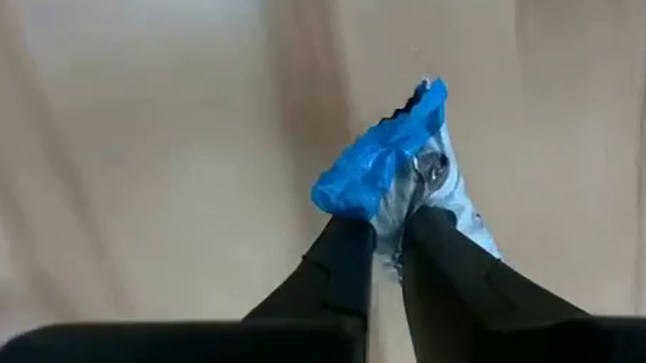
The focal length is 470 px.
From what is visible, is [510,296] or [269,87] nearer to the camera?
[510,296]

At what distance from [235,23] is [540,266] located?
0.115 metres

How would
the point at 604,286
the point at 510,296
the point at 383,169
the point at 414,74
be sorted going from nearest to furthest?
the point at 510,296, the point at 383,169, the point at 414,74, the point at 604,286

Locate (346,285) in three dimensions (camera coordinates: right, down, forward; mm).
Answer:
(3, 15, 69)

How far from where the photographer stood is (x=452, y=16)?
11.4cm

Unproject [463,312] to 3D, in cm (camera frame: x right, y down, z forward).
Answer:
(1.9, 1.8, 6.6)

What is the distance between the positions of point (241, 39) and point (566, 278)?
122 mm

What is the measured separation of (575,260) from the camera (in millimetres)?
146

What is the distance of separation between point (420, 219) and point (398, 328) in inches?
2.83

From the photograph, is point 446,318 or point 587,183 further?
point 587,183

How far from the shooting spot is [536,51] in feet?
0.386

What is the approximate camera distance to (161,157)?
0.127 metres

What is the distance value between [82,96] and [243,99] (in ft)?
0.130

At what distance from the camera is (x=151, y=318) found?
0.149 meters

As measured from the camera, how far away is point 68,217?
5.27 inches

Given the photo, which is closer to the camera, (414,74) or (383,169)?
(383,169)

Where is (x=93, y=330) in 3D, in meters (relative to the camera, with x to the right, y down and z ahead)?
(-0.017, 0.011, 0.037)

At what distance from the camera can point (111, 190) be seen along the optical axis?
131mm

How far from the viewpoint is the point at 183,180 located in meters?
0.130

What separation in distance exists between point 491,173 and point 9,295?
142 mm

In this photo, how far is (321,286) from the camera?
0.068 meters

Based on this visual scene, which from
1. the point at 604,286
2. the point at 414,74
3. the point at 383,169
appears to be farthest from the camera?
the point at 604,286

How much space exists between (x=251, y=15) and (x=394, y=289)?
91mm
